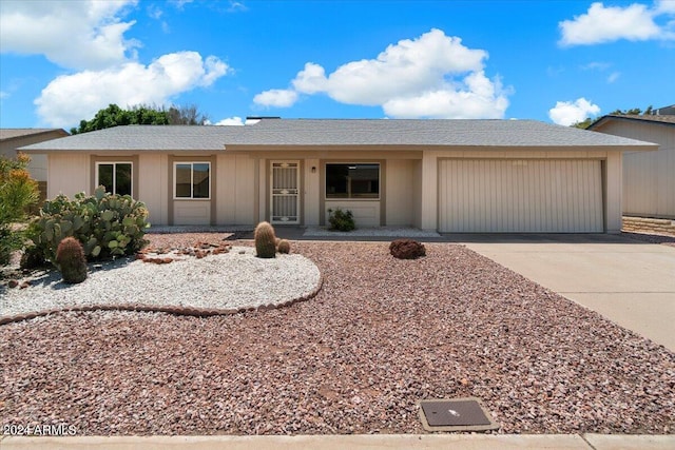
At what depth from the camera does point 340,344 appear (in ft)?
13.0

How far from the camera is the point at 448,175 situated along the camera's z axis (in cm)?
1262

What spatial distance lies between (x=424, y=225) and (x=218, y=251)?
673cm

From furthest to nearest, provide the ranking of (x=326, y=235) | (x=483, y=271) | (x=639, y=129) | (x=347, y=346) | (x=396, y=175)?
(x=639, y=129)
(x=396, y=175)
(x=326, y=235)
(x=483, y=271)
(x=347, y=346)

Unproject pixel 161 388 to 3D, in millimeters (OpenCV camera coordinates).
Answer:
(-1369, 1274, 3137)

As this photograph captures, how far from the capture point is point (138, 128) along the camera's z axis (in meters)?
17.7

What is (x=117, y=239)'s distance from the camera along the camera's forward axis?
7121mm

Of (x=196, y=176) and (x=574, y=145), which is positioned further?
(x=196, y=176)

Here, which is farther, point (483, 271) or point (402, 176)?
point (402, 176)

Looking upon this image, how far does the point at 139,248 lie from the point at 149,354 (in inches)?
186

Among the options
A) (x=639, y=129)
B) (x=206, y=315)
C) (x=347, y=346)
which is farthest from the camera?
(x=639, y=129)

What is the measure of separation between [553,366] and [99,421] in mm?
3595

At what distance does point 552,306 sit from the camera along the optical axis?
518 cm

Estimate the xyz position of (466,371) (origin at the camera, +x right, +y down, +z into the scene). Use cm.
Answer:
(110, 125, 344)

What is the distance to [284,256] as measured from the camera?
7938 millimetres

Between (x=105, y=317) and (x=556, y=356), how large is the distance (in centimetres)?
472

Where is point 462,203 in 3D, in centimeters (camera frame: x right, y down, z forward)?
(394, -67, 1270)

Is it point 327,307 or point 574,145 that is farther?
point 574,145

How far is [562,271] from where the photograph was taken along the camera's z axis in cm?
734

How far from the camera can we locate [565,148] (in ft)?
38.9

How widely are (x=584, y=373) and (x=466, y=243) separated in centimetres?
710

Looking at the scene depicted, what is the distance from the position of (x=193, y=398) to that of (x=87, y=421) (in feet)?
2.25

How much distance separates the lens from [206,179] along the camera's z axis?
558 inches
